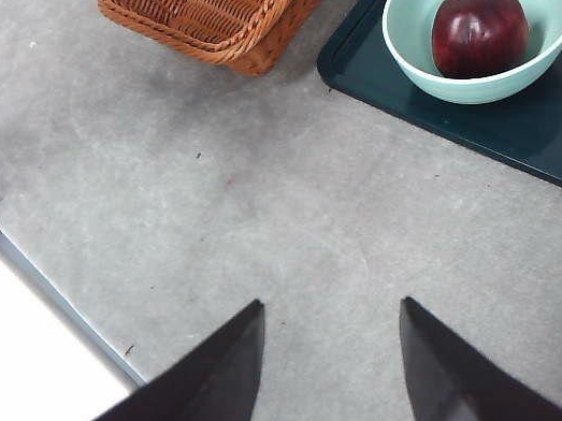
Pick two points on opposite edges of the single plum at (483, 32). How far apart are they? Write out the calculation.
True span ≈ 6.0 cm
Edges: (432, 32), (528, 32)
Apparent span = 528 - 432 = 96 px
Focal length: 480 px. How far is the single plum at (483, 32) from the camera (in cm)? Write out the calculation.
Distance from the camera = focal length * true span / apparent span = 480 * 6.0 / 96 = 30.0 cm
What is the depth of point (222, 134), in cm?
40.6
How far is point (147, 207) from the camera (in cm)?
39.7
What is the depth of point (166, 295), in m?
0.357
